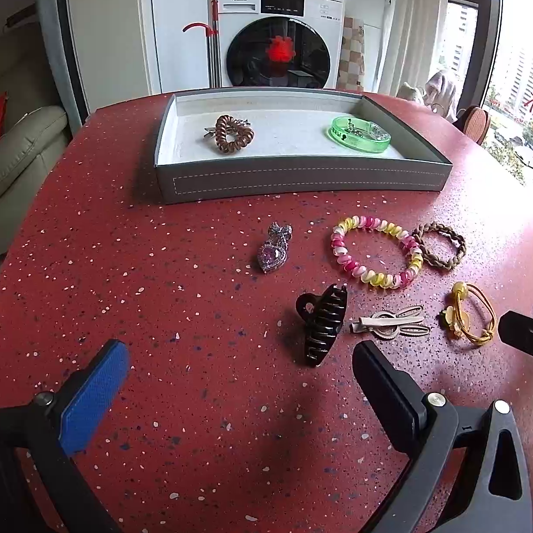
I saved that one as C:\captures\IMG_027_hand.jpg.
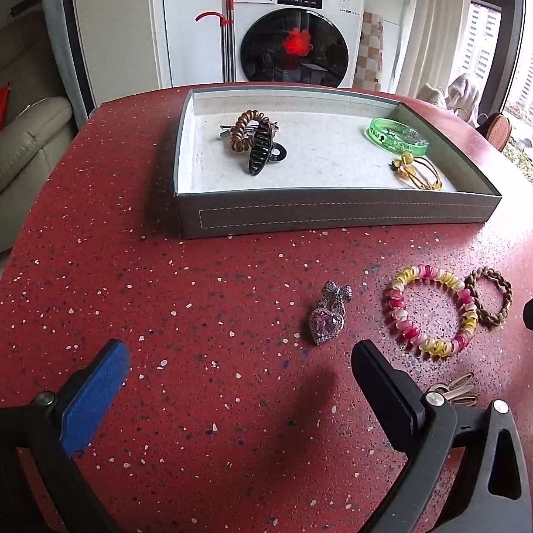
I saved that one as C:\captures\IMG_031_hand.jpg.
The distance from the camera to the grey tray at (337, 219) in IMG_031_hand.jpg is 17 centimeters.
